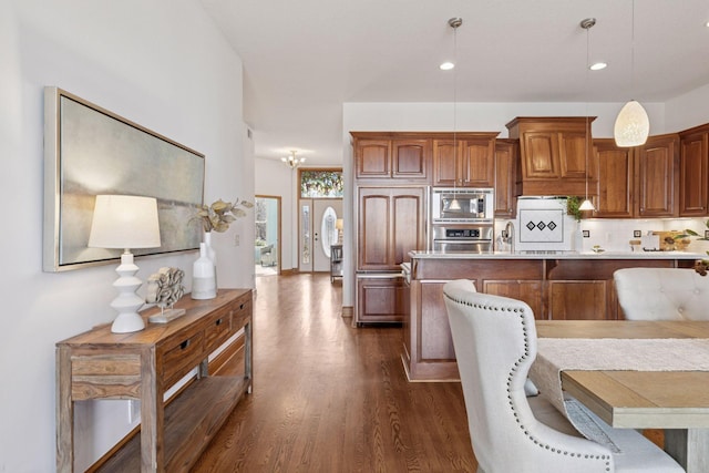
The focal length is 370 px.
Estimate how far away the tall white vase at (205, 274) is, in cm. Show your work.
Opposite edges: (204, 242), (203, 300)
Physical size ≈ 36.8 cm
Size in the image = √((204 - 203)² + (300 - 242)²) = 58 px
Depth = focal length · physical size / size in the image = 370 · 36.8 / 58 = 234.8 cm
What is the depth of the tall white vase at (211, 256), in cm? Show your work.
Opposite edges: (206, 232), (217, 287)
Physical size ≈ 37.5 cm
Size in the image = √((217 - 206)² + (287 - 232)²) = 56 px
Depth = focal length · physical size / size in the image = 370 · 37.5 / 56 = 247.8 cm
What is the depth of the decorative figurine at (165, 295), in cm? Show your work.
Opposite edges: (164, 266), (164, 323)
Physical size ≈ 27.8 cm
Size in the image = 323 - 266 = 57 px
Depth = focal length · physical size / size in the image = 370 · 27.8 / 57 = 180.5 cm
